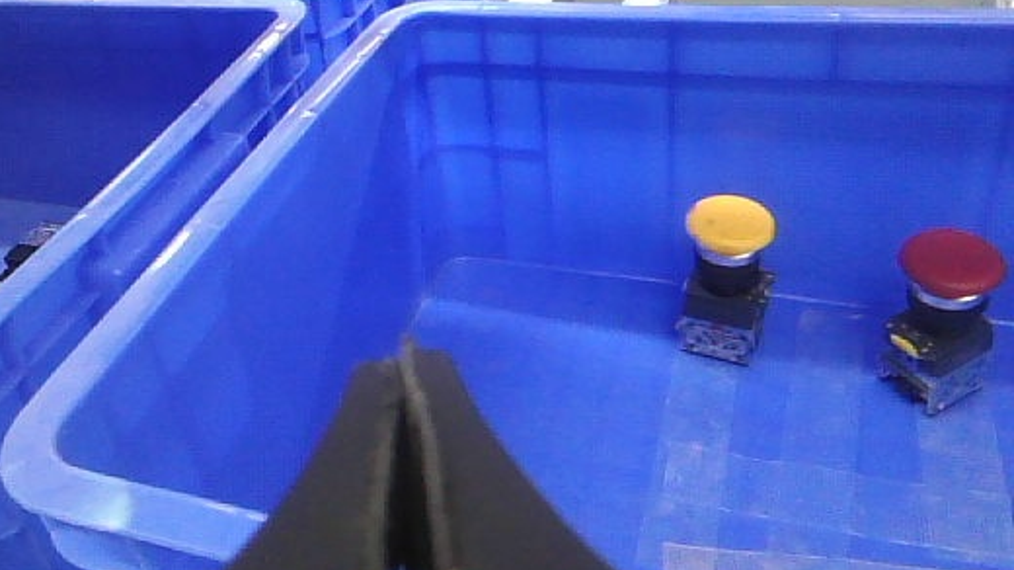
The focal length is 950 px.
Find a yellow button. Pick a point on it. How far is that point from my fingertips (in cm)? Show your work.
Where the fingertips would meet: pixel (403, 429), depth ≈ 11.7 cm
Yellow button: pixel (730, 229), depth ≈ 41.4 cm
Ahead = object depth - fingertip depth = 41.4 - 11.7 = 29.7 cm
Right of the fingertips ≈ 14.3 cm
Down from the fingertips ≈ -0.6 cm
Total distance = sqrt(ahead^2 + right^2 + down^2) = sqrt(29.7^2 + 14.3^2 + (-0.6)^2) = 33.0 cm
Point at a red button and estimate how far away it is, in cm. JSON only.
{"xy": [948, 262], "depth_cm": 37.9}
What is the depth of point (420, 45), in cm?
47.2
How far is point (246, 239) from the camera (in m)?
0.348
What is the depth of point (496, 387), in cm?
45.7
